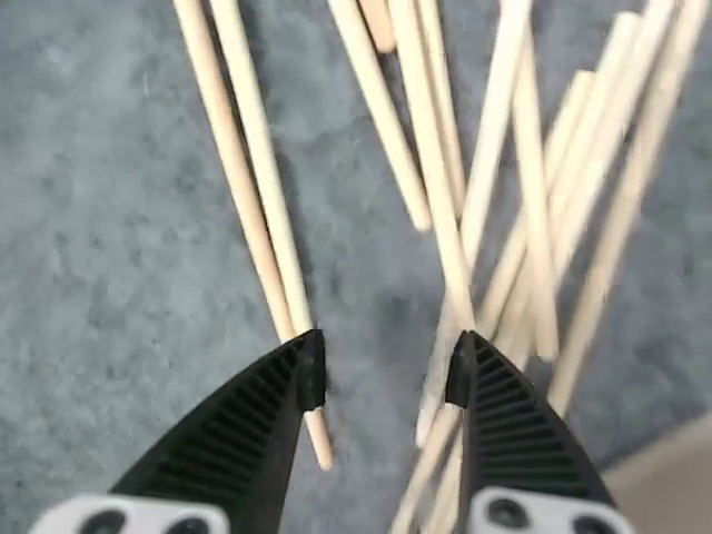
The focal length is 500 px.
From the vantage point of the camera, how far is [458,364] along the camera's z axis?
0.389 ft

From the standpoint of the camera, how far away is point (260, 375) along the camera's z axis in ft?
0.360

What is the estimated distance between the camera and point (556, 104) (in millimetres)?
127

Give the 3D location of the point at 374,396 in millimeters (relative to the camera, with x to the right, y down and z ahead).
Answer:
(2, 42, 162)

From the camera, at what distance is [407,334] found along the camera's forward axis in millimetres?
152

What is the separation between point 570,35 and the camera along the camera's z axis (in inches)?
4.80

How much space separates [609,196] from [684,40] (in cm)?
4.0

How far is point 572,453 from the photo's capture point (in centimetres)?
8.8

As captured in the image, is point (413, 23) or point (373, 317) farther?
point (373, 317)

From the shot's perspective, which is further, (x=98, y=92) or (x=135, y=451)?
(x=135, y=451)

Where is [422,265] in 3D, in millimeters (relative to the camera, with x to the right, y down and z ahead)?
(16, -1, 144)

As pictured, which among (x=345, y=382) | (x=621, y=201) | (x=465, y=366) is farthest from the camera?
(x=345, y=382)

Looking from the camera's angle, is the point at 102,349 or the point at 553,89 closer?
the point at 553,89

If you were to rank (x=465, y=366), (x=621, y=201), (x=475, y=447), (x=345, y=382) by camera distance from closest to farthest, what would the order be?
(x=475, y=447)
(x=465, y=366)
(x=621, y=201)
(x=345, y=382)

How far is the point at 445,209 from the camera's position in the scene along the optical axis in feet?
0.429

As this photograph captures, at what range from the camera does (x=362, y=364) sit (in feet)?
0.514

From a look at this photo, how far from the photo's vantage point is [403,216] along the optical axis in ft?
0.452

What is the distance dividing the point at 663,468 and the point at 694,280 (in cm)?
6.5

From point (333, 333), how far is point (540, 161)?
0.076 metres

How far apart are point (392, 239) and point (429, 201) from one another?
0.052 ft

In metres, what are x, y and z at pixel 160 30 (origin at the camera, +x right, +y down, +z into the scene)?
(-0.049, -0.056, 0.119)

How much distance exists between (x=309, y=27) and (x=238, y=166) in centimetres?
3.8

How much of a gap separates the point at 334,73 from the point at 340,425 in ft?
0.356
